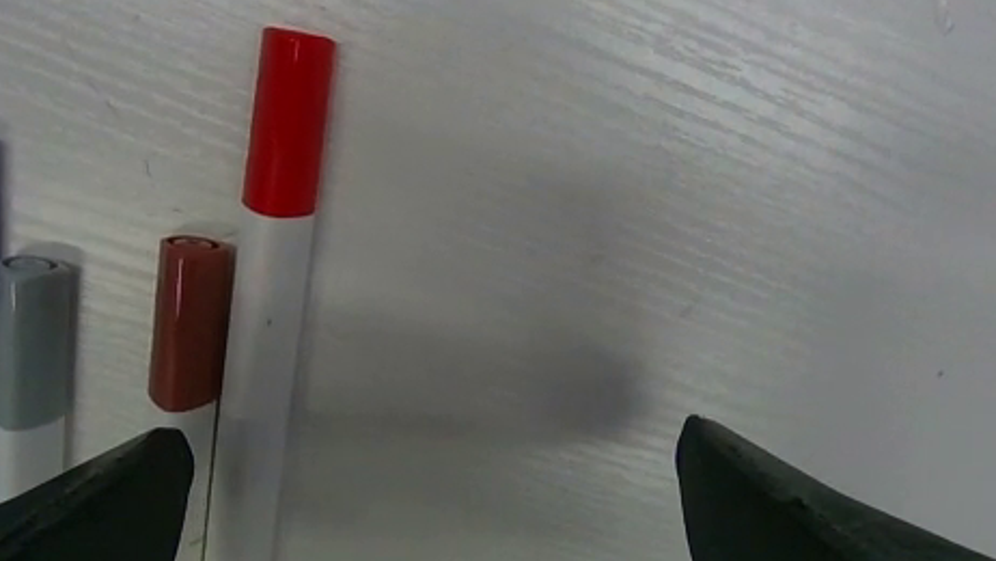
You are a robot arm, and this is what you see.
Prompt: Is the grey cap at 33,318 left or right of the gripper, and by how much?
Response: left: 7.2 cm

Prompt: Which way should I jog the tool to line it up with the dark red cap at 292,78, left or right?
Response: left

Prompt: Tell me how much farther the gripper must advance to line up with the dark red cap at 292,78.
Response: 4.2 cm

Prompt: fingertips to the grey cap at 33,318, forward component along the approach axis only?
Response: 2.0 cm

